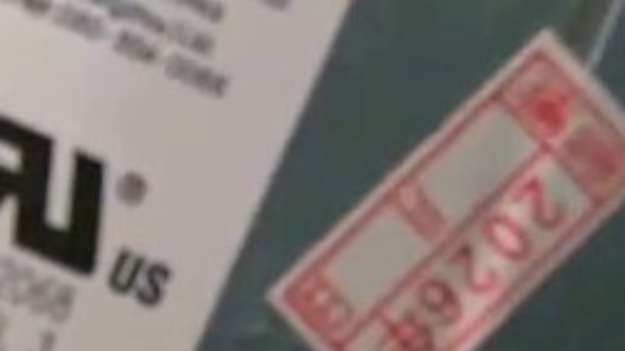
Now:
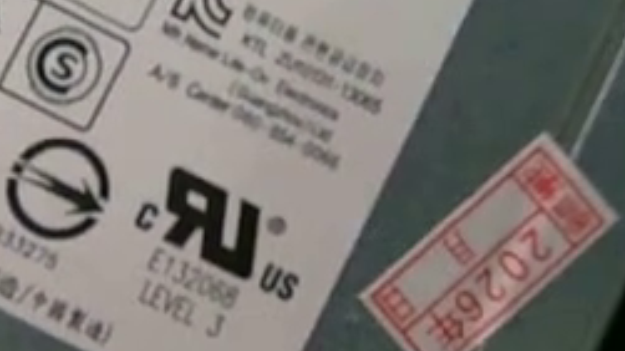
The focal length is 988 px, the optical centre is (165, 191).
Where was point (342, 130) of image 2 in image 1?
[229, 36]
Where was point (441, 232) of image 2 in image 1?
[392, 189]
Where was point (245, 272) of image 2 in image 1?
[85, 264]
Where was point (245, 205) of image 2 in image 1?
[81, 158]
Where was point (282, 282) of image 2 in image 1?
[144, 277]
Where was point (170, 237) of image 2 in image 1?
out of view
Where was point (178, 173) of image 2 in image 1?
out of view
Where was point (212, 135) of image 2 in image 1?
[27, 52]
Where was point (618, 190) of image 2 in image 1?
out of view
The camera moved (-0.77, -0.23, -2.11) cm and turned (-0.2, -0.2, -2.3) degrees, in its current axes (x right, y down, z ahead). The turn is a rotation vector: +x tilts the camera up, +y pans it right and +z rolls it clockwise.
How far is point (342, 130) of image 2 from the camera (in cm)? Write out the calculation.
In image 1: (229, 36)
Lens distortion: small
With the camera's turn undone = (229, 36) rotated by (0.2, 0.2, 2.3) degrees = (239, 35)
Parallax in x = 239 - 342 = -103 px
Pixels from centre = 239 - 165 = 74 px
Depth = (focal length * move right - pixels from centre * move ahead) / parallax = (988 * (-0.77) - 74 * (-2.11)) / (-103) = (-760.76 - (-156.14)) / (-103) = -604.62 / (-103) = 5.9 cm
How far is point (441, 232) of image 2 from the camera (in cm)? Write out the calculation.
In image 1: (392, 189)
Lens distortion: small
With the camera's turn undone = (392, 189) rotated by (0.2, 0.2, 2.3) degrees = (396, 195)
Parallax in x = 396 - 441 = -45 px
Pixels from centre = 396 - 165 = 231 px
Depth = (focal length * move right - pixels from centre * move ahead) / parallax = (988 * (-0.77) - 231 * (-2.11)) / (-45) = (-760.76 - (-487.41)) / (-45) = -273.35 / (-45) = 6.1 cm
